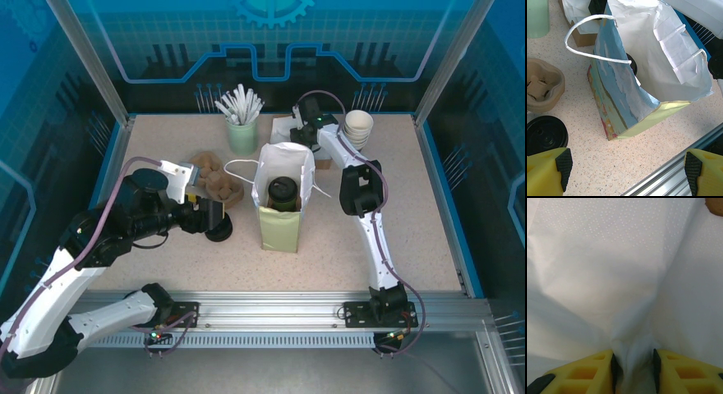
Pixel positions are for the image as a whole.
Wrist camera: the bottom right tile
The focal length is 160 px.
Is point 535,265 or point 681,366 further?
point 535,265

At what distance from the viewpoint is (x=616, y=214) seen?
3.27 inches

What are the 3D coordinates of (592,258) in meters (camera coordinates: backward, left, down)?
(-0.085, 0.017, -0.020)

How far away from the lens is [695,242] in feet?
0.278

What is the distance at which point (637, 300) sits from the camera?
7.8 centimetres

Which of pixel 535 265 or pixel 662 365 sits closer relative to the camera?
pixel 662 365

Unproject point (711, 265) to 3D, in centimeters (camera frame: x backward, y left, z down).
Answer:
(-8.3, -4.6, -1.6)

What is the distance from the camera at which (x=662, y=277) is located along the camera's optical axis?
0.081m

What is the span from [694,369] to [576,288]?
6.9 cm

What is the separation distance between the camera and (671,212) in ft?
0.261

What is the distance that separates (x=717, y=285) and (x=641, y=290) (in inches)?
1.60

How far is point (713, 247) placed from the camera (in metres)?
0.084

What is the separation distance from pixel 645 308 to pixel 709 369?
0.038 m

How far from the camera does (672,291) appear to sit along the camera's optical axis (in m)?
0.080

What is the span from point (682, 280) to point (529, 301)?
8.4cm

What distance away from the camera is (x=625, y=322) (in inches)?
3.10
